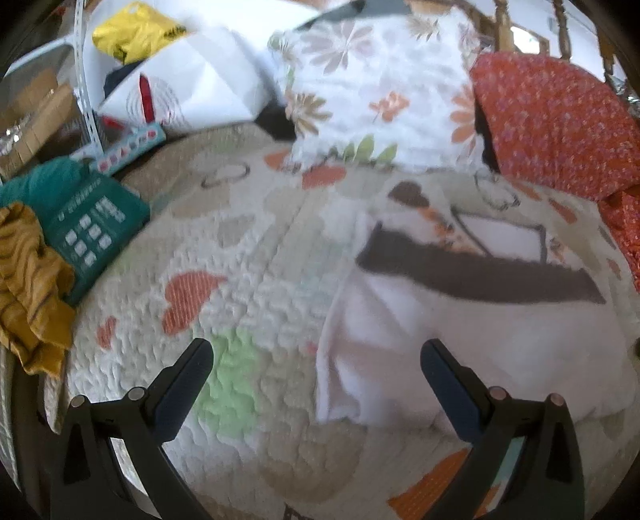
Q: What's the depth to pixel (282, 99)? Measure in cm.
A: approximately 62.7cm
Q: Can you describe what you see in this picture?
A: Your two dark gripper jaws are over a bed with a patterned quilt, where a pale garment with a dark band lies near pillows, bags, a teal package and some folded cloth.
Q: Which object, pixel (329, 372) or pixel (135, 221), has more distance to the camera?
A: pixel (135, 221)
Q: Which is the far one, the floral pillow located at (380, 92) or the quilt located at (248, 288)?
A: the floral pillow
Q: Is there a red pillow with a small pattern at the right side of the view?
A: Yes, there is.
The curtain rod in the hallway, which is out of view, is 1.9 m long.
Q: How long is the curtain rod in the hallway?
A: 1.9 m
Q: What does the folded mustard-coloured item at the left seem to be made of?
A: It seems to be made of soft fabric.
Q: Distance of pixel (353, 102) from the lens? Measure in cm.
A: approximately 40.7cm
